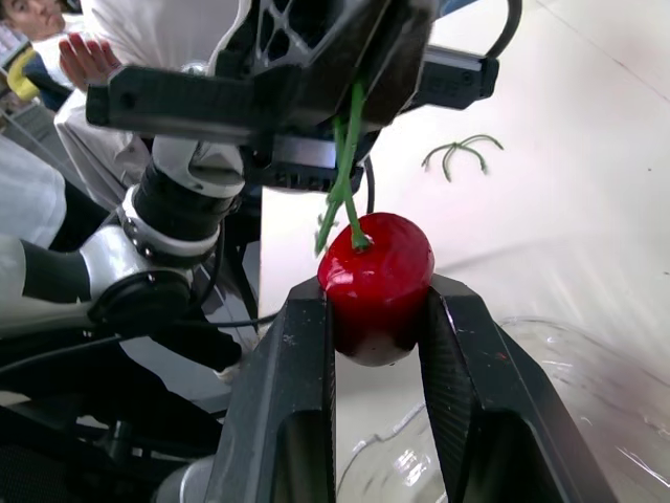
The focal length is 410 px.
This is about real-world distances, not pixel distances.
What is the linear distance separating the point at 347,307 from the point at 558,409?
39 millimetres

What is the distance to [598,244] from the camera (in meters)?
0.289

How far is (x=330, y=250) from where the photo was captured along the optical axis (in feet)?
0.287

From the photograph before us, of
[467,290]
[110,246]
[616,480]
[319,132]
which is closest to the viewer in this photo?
[467,290]

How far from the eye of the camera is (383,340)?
0.084 m

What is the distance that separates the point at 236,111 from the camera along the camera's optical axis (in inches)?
4.16

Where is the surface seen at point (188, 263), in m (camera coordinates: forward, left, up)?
(0.294, 0.106, -0.008)

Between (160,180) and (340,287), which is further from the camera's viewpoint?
(160,180)

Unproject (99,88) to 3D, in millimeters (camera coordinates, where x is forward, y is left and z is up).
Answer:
(105, 61, 42)

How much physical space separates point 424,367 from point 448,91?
82 mm

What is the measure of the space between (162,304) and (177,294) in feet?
0.039

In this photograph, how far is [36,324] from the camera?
0.837 ft

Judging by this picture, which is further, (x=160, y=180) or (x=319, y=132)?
(x=160, y=180)

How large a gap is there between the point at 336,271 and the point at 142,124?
6.8 centimetres

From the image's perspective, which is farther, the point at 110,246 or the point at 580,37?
the point at 580,37

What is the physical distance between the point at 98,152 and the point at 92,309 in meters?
0.799

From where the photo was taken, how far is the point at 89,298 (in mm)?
276

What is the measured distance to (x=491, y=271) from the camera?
12.29 inches

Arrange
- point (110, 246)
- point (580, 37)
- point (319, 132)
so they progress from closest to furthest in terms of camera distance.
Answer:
1. point (319, 132)
2. point (110, 246)
3. point (580, 37)

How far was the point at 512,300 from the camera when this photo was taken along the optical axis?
0.958ft

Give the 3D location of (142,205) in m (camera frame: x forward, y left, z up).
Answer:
(0.263, 0.125, 0.030)

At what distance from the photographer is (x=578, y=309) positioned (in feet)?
0.880

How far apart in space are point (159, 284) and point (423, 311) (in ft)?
0.785
